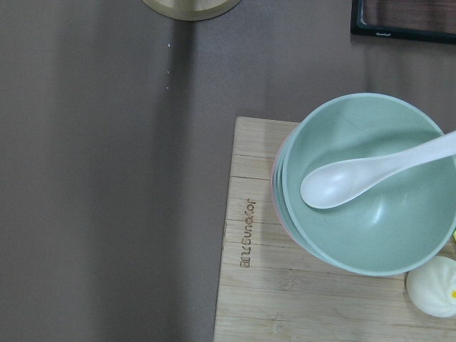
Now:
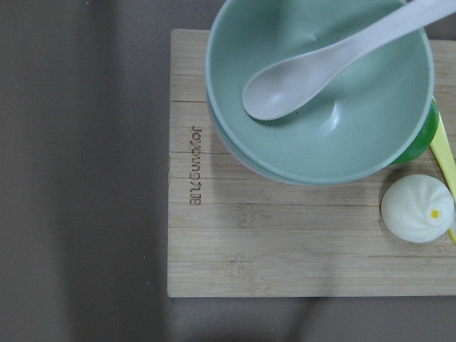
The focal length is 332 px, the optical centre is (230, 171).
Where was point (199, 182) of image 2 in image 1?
[249, 247]
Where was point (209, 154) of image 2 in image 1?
[260, 223]
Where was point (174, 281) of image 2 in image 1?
[220, 333]
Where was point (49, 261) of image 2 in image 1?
[112, 306]
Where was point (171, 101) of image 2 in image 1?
[232, 176]
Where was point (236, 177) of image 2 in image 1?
[282, 245]
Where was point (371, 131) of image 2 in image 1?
[407, 227]
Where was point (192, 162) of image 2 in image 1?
[245, 229]
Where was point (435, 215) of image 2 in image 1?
[455, 296]
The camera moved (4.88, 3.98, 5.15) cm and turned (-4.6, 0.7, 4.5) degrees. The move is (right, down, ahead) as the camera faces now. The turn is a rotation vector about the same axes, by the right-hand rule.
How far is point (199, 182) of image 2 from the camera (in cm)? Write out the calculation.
Same point in image 1: (249, 247)
Lens distortion: small
With the camera's turn undone = (249, 247) rotated by (4.6, -0.7, -4.5) degrees = (249, 218)
Disparity in x = 249 - 199 = 50 px
Pixels from centre = 249 - 230 = 19 px
Depth = (focal length × move right - pixels from centre × move ahead) / disparity = (332 × 4.88 - 19 × 5.15) / 50 = (1620.16 - 97.85) / 50 = 1522.31 / 50 = 30.4 cm
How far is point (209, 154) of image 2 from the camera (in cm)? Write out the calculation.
Same point in image 1: (260, 223)
Lens distortion: small
With the camera's turn undone = (260, 223) rotated by (4.6, -0.7, -4.5) degrees = (259, 194)
Disparity in x = 259 - 209 = 50 px
Pixels from centre = 259 - 230 = 29 px
Depth = (focal length × move right - pixels from centre × move ahead) / disparity = (332 × 4.88 - 29 × 5.15) / 50 = (1620.16 - 149.35) / 50 = 1470.81 / 50 = 29.4 cm
